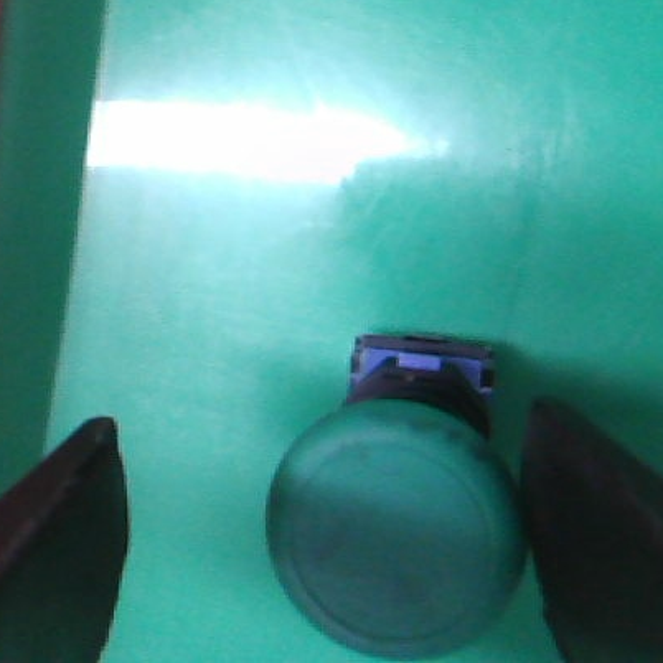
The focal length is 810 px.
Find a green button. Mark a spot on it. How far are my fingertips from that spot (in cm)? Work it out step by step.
Where the fingertips would meet: at (335, 471), depth ≈ 11.7 cm
Green button: at (398, 540), depth ≈ 10.8 cm
Forward = object depth - fingertip depth = 10.8 - 11.7 = -0.9 cm
Right of the fingertips ≈ 0.8 cm
Down from the fingertips ≈ 0.7 cm
Distance = √(forward² + right² + down²) = √((-0.9)² + 0.8² + 0.7²) = 1.4 cm
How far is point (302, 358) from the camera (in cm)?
19.1
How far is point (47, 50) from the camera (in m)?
0.186
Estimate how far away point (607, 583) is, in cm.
8.7
